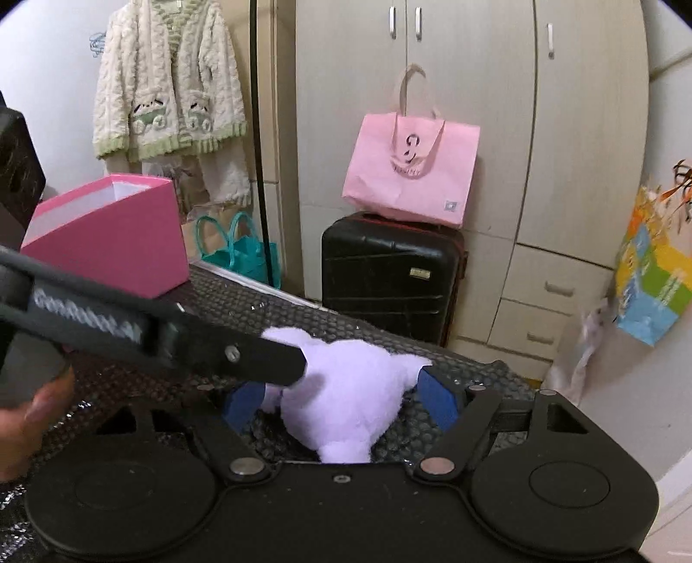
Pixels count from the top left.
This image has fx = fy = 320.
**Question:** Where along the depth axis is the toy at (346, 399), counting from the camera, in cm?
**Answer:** The toy at (346, 399) sits about 15.2 cm away.

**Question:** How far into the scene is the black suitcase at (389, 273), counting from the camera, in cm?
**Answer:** It's roughly 77.9 cm from the lens.

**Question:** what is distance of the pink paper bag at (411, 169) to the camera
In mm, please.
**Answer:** The camera is 732 mm from the pink paper bag at (411, 169).

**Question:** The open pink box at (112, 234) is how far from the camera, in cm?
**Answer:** Its depth is about 22.9 cm.

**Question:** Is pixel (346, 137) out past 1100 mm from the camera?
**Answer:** no

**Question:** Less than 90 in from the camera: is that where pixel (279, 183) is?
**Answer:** yes

